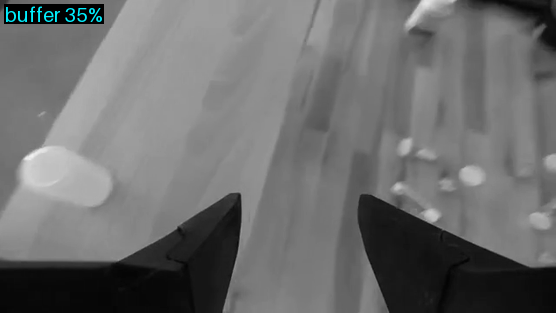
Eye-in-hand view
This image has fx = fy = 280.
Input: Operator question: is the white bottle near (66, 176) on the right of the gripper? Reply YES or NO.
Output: NO.
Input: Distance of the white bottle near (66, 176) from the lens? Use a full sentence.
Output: The depth of the white bottle near (66, 176) is 179 mm.
